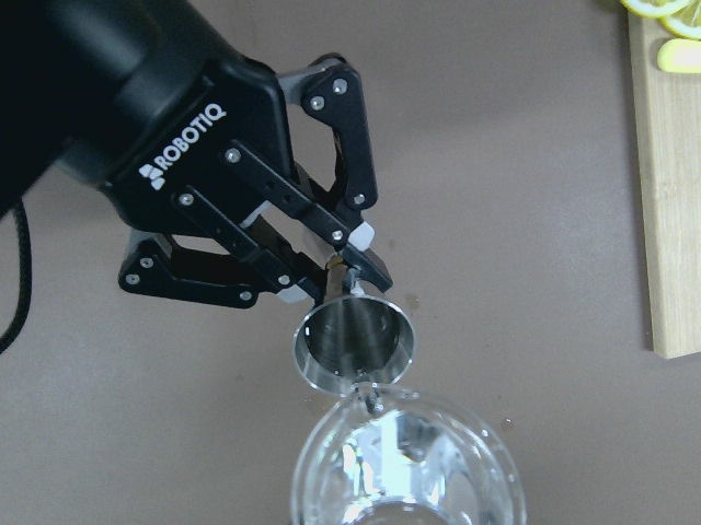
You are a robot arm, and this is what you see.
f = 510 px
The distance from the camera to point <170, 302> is 40.9 centimeters.
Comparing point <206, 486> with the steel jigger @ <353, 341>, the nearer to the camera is the steel jigger @ <353, 341>.
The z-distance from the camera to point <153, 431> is 43.6 centimeters.
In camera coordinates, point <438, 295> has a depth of 41.9 centimeters.
